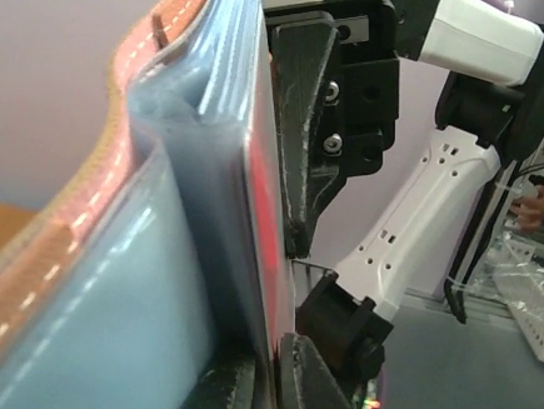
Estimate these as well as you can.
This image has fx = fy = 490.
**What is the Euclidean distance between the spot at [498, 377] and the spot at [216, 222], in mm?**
717 millimetres

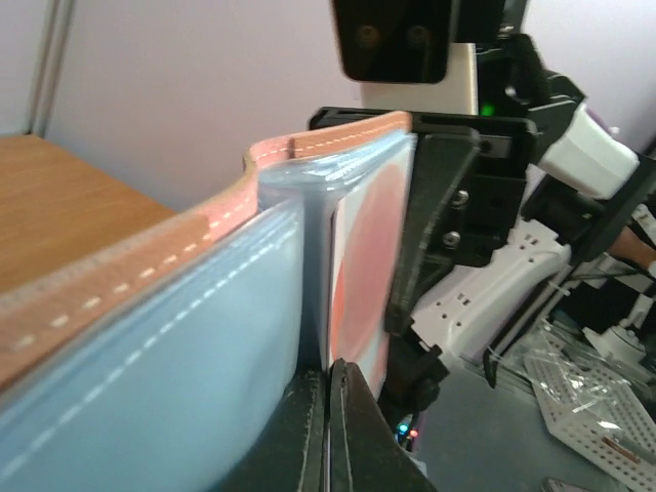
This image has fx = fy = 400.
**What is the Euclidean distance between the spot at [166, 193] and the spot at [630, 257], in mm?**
831 millimetres

